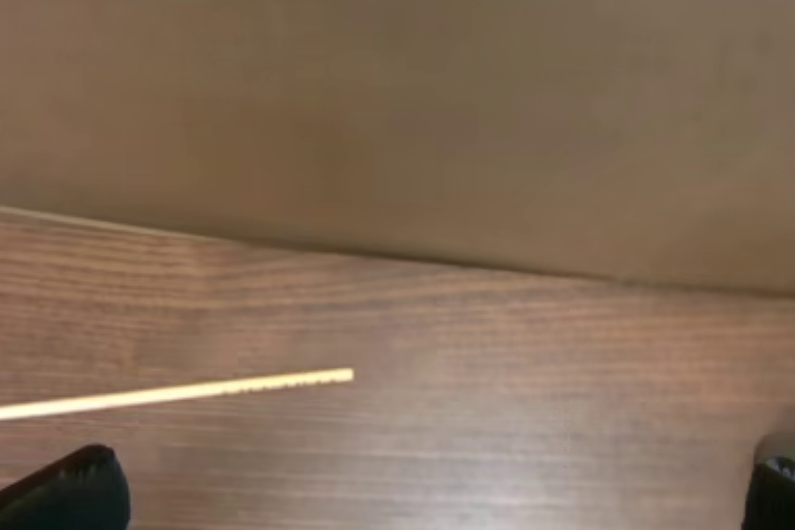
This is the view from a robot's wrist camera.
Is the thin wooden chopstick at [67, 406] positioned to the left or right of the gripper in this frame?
left
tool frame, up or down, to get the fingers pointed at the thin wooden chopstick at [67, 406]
down
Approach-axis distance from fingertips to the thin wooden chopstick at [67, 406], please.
around 21.3 centimeters
